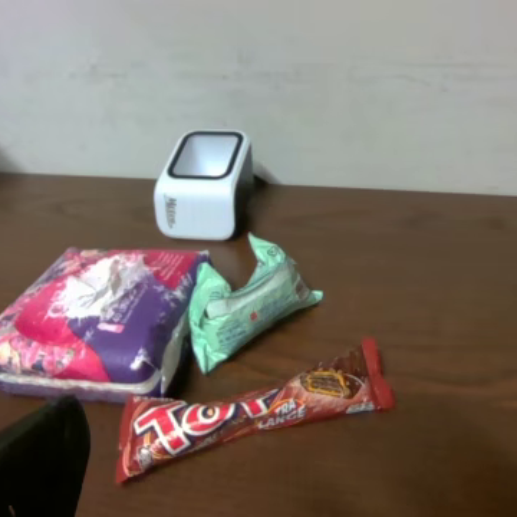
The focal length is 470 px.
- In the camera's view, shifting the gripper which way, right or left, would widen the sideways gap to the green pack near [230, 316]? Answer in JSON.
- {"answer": "right"}
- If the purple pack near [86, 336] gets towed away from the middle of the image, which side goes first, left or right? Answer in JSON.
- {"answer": "left"}
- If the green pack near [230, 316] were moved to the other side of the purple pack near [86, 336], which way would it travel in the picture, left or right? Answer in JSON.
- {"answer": "left"}
